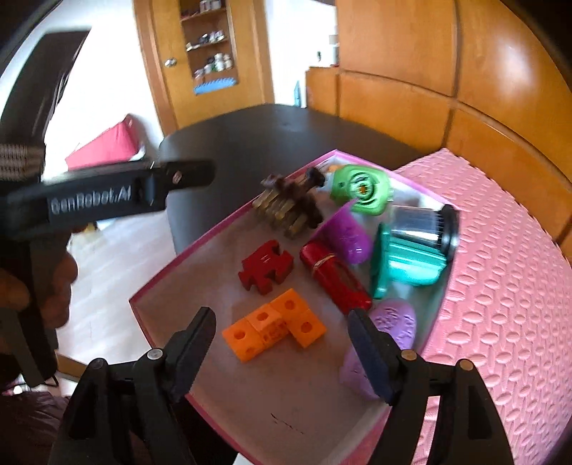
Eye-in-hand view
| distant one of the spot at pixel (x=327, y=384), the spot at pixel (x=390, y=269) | spot at pixel (x=390, y=269) |
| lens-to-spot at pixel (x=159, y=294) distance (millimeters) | 167 |
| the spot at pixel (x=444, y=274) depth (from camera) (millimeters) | 149 |
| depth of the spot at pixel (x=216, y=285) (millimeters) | 184 |
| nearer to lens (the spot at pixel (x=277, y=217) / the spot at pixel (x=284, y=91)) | spot at pixel (x=277, y=217) |
